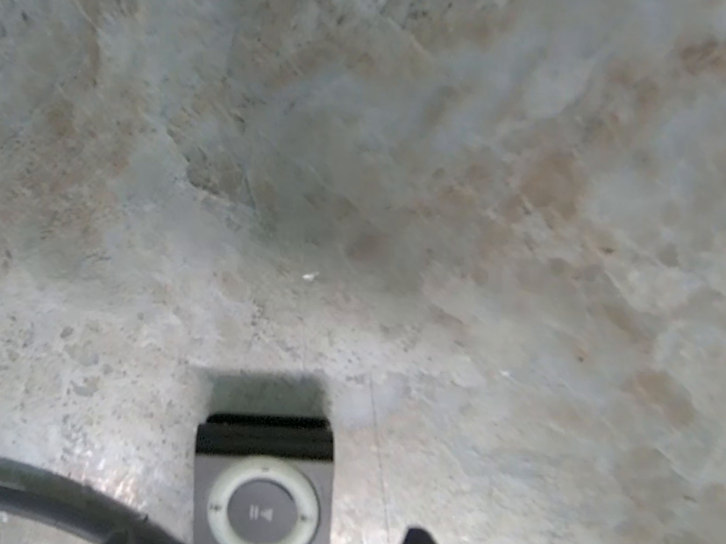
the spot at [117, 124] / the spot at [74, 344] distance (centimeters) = 4.6
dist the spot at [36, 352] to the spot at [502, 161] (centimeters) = 10.5
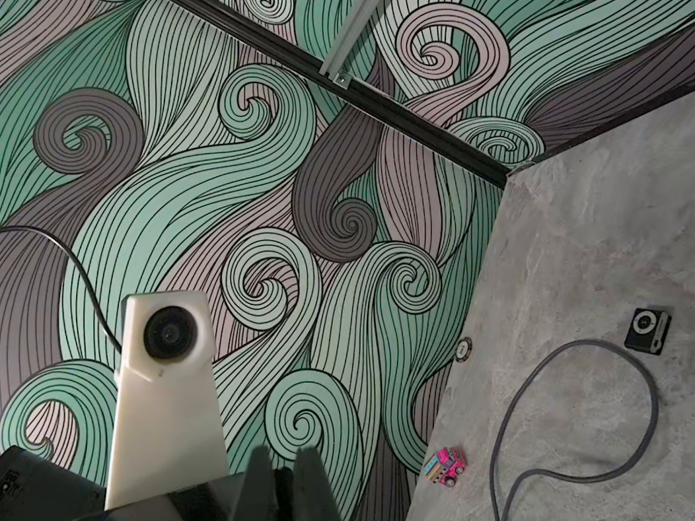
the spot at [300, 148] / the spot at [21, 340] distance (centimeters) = 52.9
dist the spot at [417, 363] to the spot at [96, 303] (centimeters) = 54.2
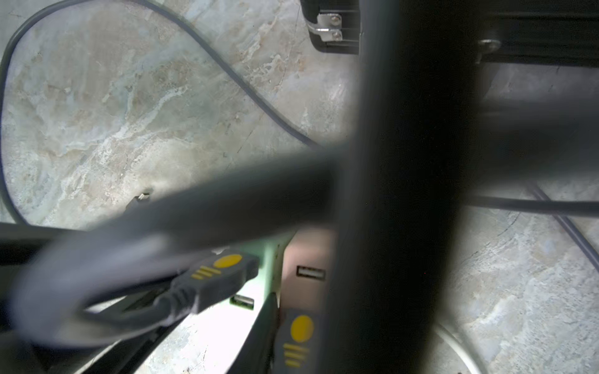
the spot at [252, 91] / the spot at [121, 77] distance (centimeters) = 14.8
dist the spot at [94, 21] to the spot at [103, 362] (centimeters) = 30.3
